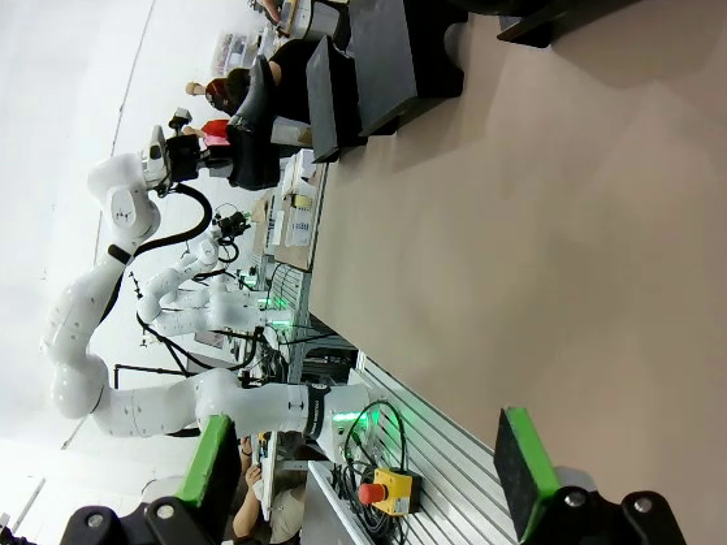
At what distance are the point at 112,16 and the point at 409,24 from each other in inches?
223.15

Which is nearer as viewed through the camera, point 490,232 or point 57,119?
point 490,232

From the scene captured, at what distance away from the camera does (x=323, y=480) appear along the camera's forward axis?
1148 millimetres

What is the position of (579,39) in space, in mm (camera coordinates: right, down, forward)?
(195, -211, 358)

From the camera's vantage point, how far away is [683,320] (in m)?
0.244

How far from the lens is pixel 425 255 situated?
0.611 metres

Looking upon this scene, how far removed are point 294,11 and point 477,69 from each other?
4.028 m

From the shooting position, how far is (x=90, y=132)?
4.395m

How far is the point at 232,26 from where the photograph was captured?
5014 mm

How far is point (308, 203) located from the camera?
2.073 metres

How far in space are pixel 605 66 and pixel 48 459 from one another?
514.7 centimetres

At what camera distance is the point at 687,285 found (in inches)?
9.62

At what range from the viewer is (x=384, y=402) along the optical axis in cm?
97.2

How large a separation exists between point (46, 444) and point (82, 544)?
537.6 cm

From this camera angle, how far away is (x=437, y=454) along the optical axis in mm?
749

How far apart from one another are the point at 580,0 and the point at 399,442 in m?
0.808

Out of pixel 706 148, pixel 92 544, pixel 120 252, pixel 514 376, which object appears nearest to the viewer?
pixel 92 544

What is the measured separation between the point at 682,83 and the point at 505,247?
0.763 ft

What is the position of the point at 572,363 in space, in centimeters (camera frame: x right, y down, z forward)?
(16.1, 6.9, 33.4)

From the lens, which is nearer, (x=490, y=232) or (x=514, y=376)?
(x=514, y=376)

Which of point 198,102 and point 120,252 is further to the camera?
point 198,102

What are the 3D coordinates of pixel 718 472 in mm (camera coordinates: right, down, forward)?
(202, 110, 194)

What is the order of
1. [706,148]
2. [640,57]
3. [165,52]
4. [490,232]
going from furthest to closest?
[165,52] → [490,232] → [640,57] → [706,148]
